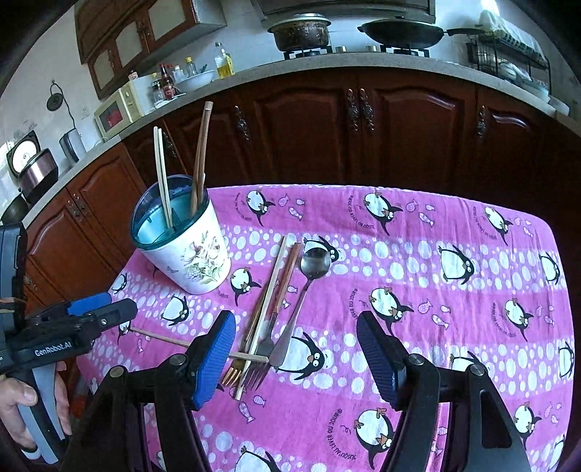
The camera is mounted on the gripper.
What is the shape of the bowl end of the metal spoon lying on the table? The bowl end of the spoon is oval.
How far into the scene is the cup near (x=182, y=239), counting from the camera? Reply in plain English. 22.6 centimetres or so.
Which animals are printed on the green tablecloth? Penguins, but the tablecloth is pink-purple, not green.
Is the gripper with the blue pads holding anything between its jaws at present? No, the gripper's jaws are open and it is not grasping any object.
